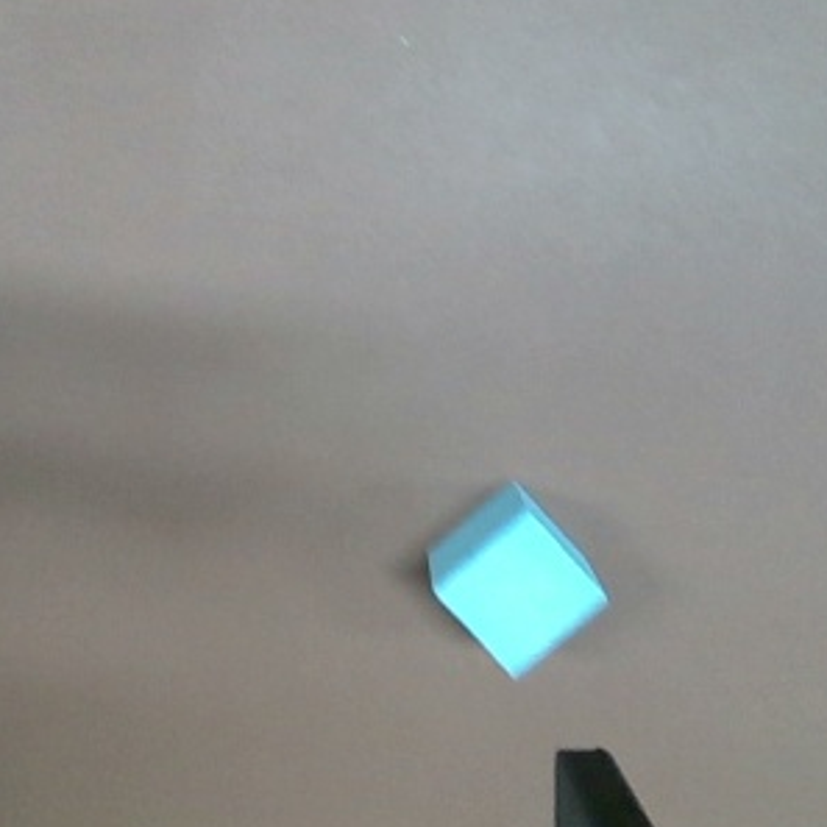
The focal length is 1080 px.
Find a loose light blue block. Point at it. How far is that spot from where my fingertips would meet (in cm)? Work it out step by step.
Where the fingertips would meet: at (241, 767), depth ~ 16.4 cm
Loose light blue block: at (519, 577), depth ~ 51.4 cm
Forward = object depth - fingertip depth = 51.4 - 16.4 = 35.0 cm
Right of the fingertips ~ 10.9 cm
Down from the fingertips ~ 3.7 cm
Straight-line distance = sqrt(forward**2 + right**2 + down**2) = sqrt(35.0**2 + 10.9**2 + 3.7**2) = 36.8 cm
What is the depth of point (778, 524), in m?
0.561
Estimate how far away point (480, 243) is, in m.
0.546
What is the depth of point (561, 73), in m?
0.529
